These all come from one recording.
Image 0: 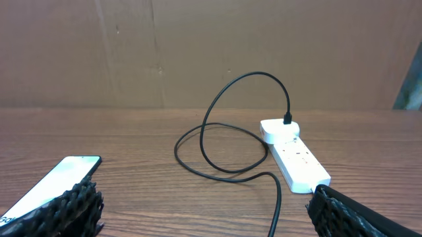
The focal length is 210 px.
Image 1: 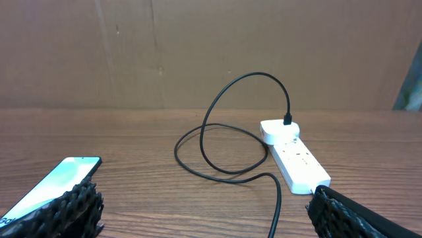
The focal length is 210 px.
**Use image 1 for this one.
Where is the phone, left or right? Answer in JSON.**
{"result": "left"}

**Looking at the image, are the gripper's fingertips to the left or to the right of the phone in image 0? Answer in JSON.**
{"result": "right"}

